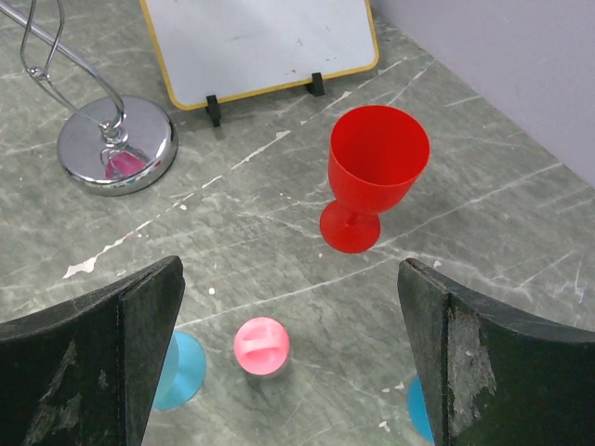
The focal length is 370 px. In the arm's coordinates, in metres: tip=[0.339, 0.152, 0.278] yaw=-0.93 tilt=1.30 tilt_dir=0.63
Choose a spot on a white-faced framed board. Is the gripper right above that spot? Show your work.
White-faced framed board: at (232, 50)
Spot straight below the gripper: (288, 337)
Error right in the image ≈ -0.084 m
Error up in the image ≈ 0.353 m
Image right, in the arm's axes = (cos(yaw), sin(yaw)) = (cos(-0.93), sin(-0.93)) = (0.598, -0.802)
Image up, in the arm's axes = (-sin(yaw), cos(yaw)) = (0.802, 0.598)
Move = error right * image right + error up * image up = -0.084 * (0.598, -0.802) + 0.353 * (0.802, 0.598) = (0.233, 0.278) m
New position = tip + move = (0.339, 0.152) + (0.233, 0.278) = (0.572, 0.430) m
Distance to move = sqrt(0.233^2 + 0.278^2) = 0.363 m
Lined up (within 0.02 m)? 0.363 >= 0.02, so no
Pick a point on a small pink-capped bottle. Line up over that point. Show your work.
Small pink-capped bottle: at (261, 344)
Spot straight below the gripper: (288, 337)
Error right in the image ≈ -0.021 m
Error up in the image ≈ -0.019 m
Image right, in the arm's axes = (cos(yaw), sin(yaw)) = (cos(-0.93), sin(-0.93)) = (0.598, -0.802)
Image up, in the arm's axes = (-sin(yaw), cos(yaw)) = (0.802, 0.598)
Move = error right * image right + error up * image up = -0.021 * (0.598, -0.802) + (-0.019) * (0.802, 0.598) = (-0.028, 0.005) m
New position = tip + move = (0.339, 0.152) + (-0.028, 0.005) = (0.311, 0.157) m
Distance to move = sqrt((-0.028)^2 + 0.005^2) = 0.028 m
Lined up before the move (within 0.02 m)? 0.028 >= 0.02, so no
